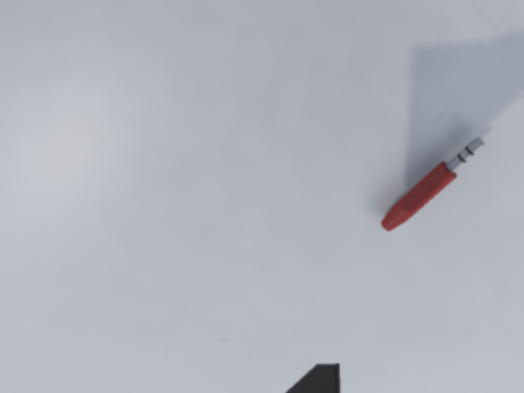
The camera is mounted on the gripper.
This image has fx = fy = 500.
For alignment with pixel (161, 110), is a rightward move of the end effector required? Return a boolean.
false
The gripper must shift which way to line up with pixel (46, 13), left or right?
left
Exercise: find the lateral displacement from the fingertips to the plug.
left by 0.3 cm
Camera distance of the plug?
16.2 cm
